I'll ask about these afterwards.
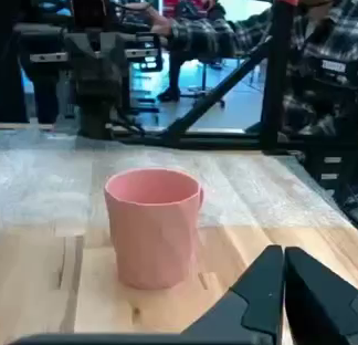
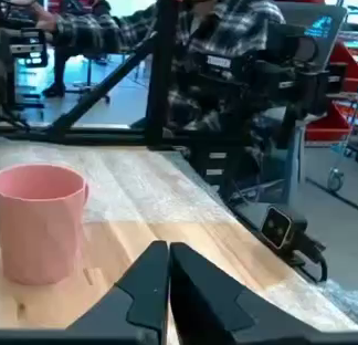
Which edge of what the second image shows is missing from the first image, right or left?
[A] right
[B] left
[A] right

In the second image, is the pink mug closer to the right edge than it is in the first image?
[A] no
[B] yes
[A] no

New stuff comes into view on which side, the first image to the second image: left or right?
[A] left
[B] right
[B] right

